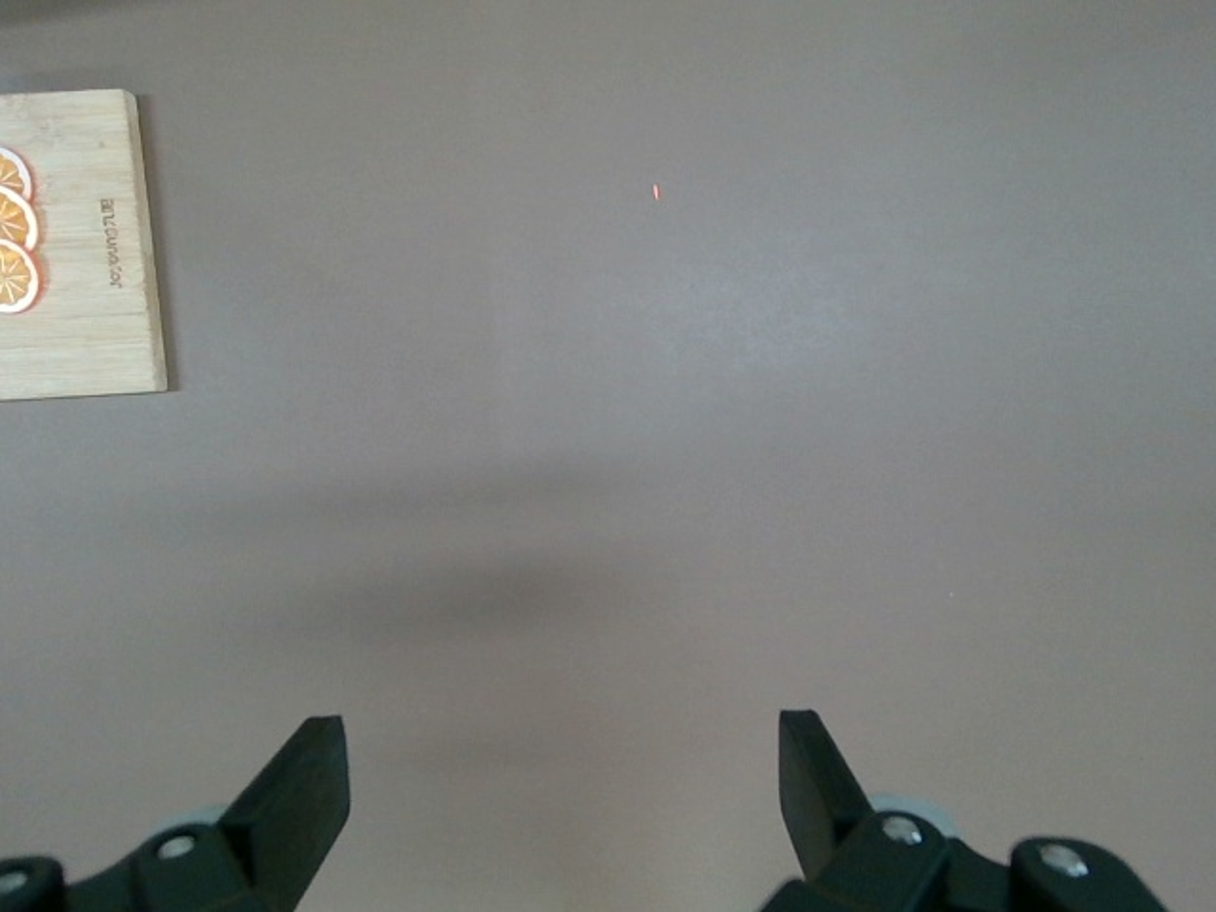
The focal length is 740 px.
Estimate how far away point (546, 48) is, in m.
0.574
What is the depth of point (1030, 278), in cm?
58.5
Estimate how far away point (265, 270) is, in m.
0.598
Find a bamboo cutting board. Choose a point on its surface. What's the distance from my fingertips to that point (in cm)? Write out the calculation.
Where the fingertips would meet: pixel (564, 726), depth ≈ 16.4 cm
Bamboo cutting board: pixel (78, 274), depth ≈ 58.6 cm
Ahead = object depth − fingertip depth = 58.6 − 16.4 = 42.2 cm
Right of the fingertips ≈ -41.9 cm
Down from the fingertips ≈ -20.8 cm
Total distance = √(ahead² + right² + down²) = √(42.2² + (-41.9)² + (-20.8)²) = 63.0 cm
